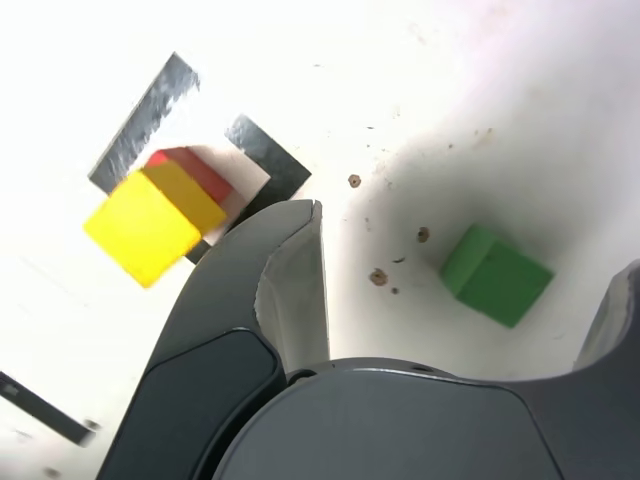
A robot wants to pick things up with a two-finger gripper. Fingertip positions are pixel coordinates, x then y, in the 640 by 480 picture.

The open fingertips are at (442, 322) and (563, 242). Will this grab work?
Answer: Yes

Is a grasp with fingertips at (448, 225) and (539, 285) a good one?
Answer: Yes

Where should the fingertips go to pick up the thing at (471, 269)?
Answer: [[448, 308], [518, 221]]

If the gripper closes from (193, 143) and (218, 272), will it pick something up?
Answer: No

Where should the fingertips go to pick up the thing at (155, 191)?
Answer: [[120, 168], [216, 261]]

